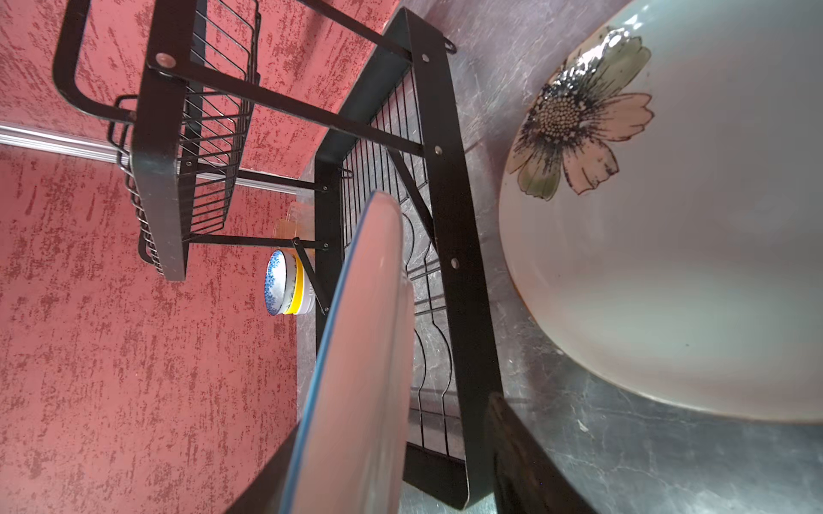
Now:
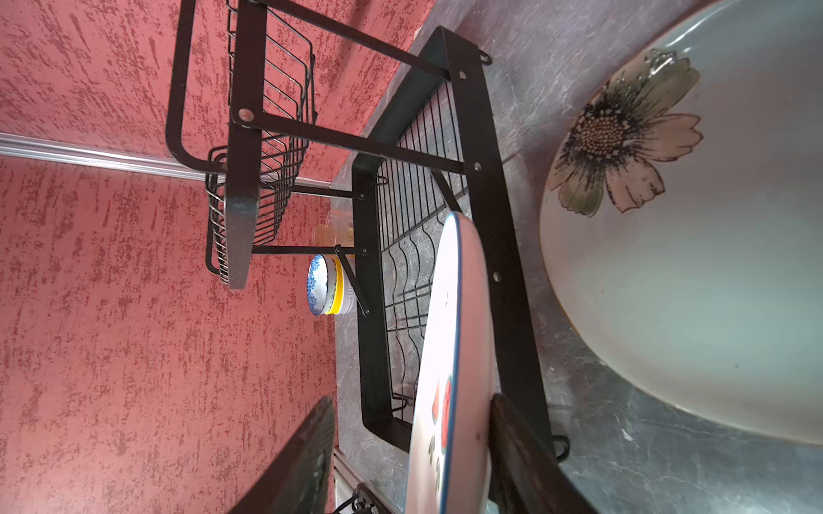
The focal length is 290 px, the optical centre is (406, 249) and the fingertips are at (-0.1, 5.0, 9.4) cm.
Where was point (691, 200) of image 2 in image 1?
[643, 181]
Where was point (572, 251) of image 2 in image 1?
[530, 237]
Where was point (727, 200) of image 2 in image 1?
[677, 177]
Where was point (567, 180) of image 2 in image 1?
[526, 163]
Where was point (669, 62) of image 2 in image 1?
[622, 40]
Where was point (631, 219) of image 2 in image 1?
[587, 201]
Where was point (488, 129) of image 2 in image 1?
[450, 113]
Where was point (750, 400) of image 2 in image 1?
[701, 378]
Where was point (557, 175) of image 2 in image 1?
[516, 158]
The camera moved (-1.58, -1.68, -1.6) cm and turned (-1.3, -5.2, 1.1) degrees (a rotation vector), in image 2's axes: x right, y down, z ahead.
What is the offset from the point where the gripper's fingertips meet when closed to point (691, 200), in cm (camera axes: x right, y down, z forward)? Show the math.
Same point in image 1: (643, 181)
Lens distortion: small
With the camera's turn undone = (643, 181) rotated by (1.3, 5.2, -1.1) degrees = (691, 163)
Shift in y = 163 - 200 = -37 px
Pixels from centre = 163 - 249 = -86 px
Depth = (focal length * move down - pixels from centre * move ahead) / shift = (290 * (-1.68) - (-86) * (-1.6)) / (-37) = (-487.2 - 137.6) / (-37) = -624.8 / (-37) = 16.9 cm
Right of the camera: about 16.7 cm
Down from the camera: about -2.7 cm
From the fingertips = (right, down, depth) - fingertips = (16.7, -2.7, 16.9) - (-0.1, 5.0, 9.4) = (16.8, -7.7, 7.5) cm
Is that point where the fingertips would close? no
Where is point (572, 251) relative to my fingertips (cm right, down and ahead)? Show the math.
Same point in image 1: (530, 237)
Lens distortion: small
With the camera's turn undone = (530, 237) rotated by (1.3, 5.2, -1.1) degrees = (562, 227)
Shift in y = 227 - 251 = -24 px
Pixels from centre = 227 - 249 = -22 px
Depth = (focal length * move down - pixels from centre * move ahead) / shift = (290 * (-1.68) - (-22) * (-1.6)) / (-24) = (-487.2 - 35.2) / (-24) = -522.4 / (-24) = 21.8 cm
Right of the camera = (x - centre x) * depth / focal length = (572 - 406) * 21.8 / 290 = 12.5 cm
Down from the camera = (y - centre y) * depth / focal length = (251 - 249) * 21.8 / 290 = 0.2 cm
From the fingertips = (right, down, depth) - fingertips = (12.5, 0.2, 21.8) - (-0.1, 5.0, 9.4) = (12.6, -4.8, 12.4) cm
Is that point where the fingertips would close? no
